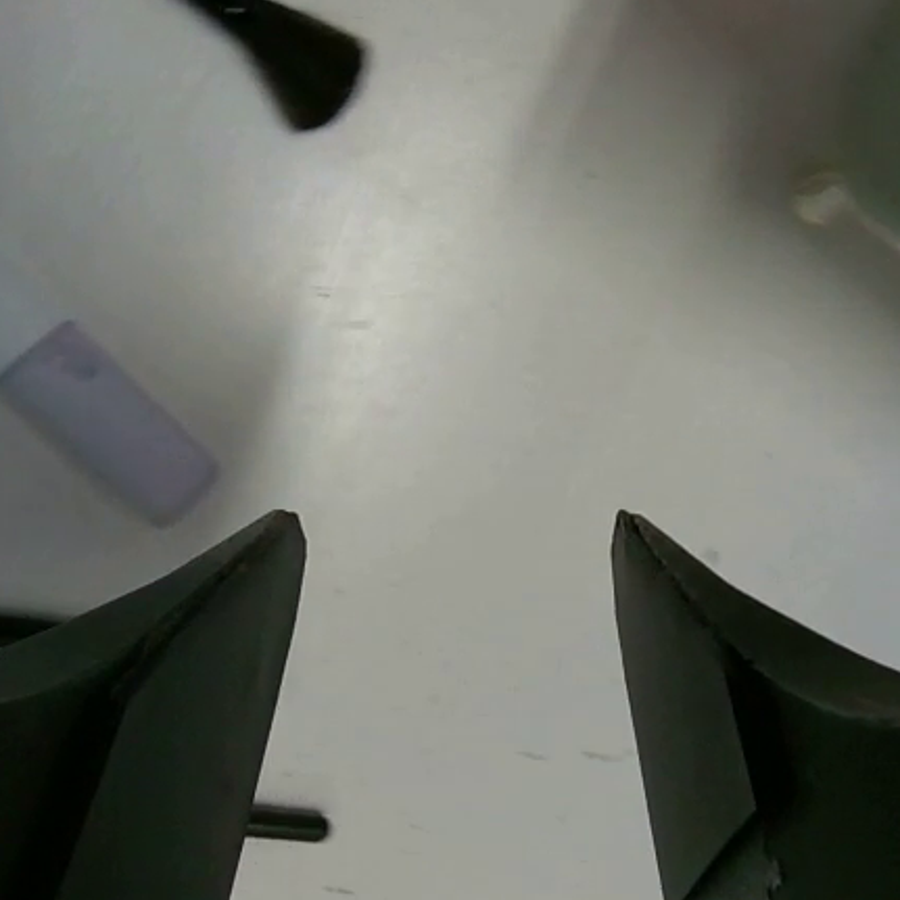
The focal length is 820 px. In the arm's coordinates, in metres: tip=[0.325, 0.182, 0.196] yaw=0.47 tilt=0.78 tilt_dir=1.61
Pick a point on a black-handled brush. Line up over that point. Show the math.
Black-handled brush: at (310, 61)
Spot straight below the gripper: (289, 396)
Offset right in the picture ≈ 0.008 m
Offset up in the picture ≈ 0.118 m
Picture right, in the arm's axes = (cos(yaw), sin(yaw)) = (cos(0.47), sin(0.47)) = (0.892, 0.453)
Picture up, in the arm's axes = (-sin(yaw), cos(yaw)) = (-0.453, 0.892)
Move = offset right × picture right + offset up × picture up = 0.008 × (0.892, 0.453) + 0.118 × (-0.453, 0.892) = (-0.046, 0.109) m
Goal = tip + move = (0.325, 0.182) + (-0.046, 0.109) = (0.279, 0.291) m
Length of the move = √((-0.046)² + 0.109²) = 0.118 m
Lined up before moving (within 0.02 m)? 0.118 ≥ 0.02, so no
